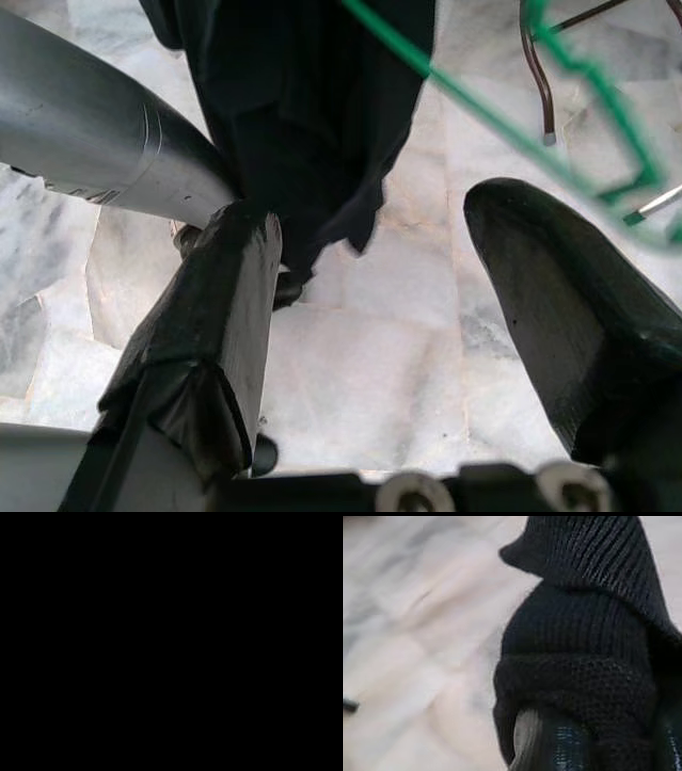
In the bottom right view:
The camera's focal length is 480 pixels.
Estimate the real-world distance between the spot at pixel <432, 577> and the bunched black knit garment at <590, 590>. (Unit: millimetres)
approximately 1067 millimetres
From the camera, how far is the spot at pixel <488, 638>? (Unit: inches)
approximately 39.5 inches
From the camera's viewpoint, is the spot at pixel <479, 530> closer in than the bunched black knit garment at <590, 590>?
nope
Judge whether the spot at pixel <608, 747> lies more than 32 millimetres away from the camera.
yep
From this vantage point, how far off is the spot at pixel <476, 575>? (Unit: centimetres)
approximately 107.9 centimetres
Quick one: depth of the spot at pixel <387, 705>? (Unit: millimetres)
approximately 1023 millimetres
